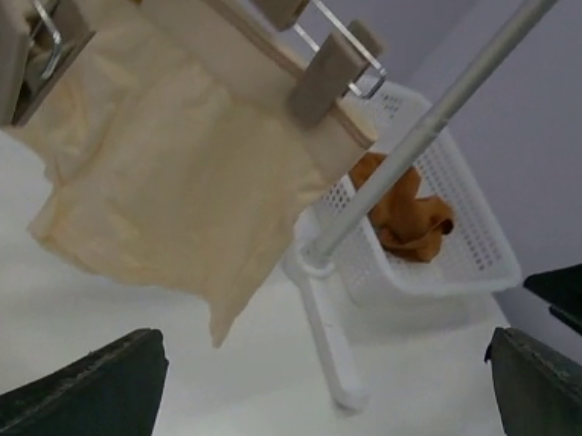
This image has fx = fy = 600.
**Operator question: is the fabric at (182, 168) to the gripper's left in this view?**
yes

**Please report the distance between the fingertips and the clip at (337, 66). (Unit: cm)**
17.2 centimeters

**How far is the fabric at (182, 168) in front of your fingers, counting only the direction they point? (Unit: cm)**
18.3 centimeters

